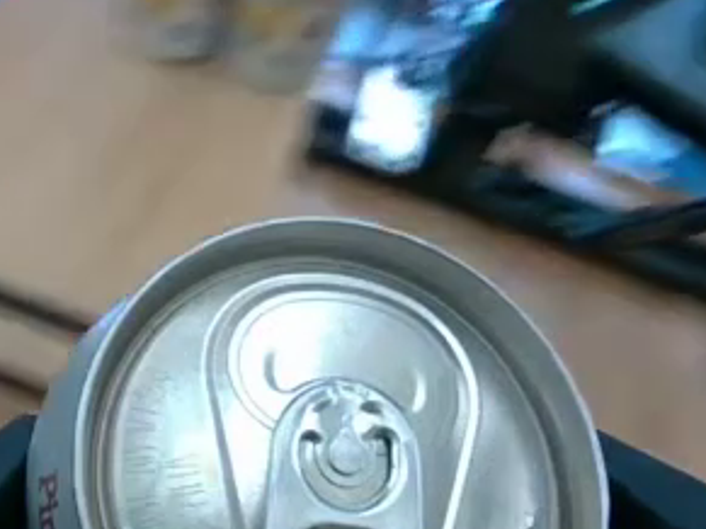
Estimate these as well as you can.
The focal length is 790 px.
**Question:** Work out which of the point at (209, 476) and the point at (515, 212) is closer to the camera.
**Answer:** the point at (209, 476)

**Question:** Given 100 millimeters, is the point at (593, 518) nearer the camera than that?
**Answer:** yes

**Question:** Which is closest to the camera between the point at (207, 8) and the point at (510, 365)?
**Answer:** the point at (510, 365)

